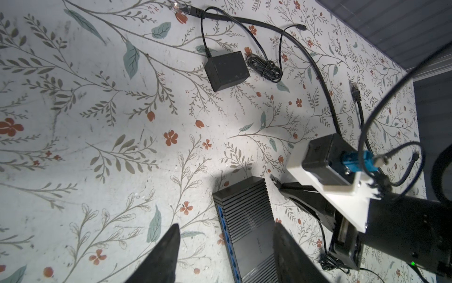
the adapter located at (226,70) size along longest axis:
2.1 inches
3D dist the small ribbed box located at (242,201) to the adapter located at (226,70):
6.1 inches
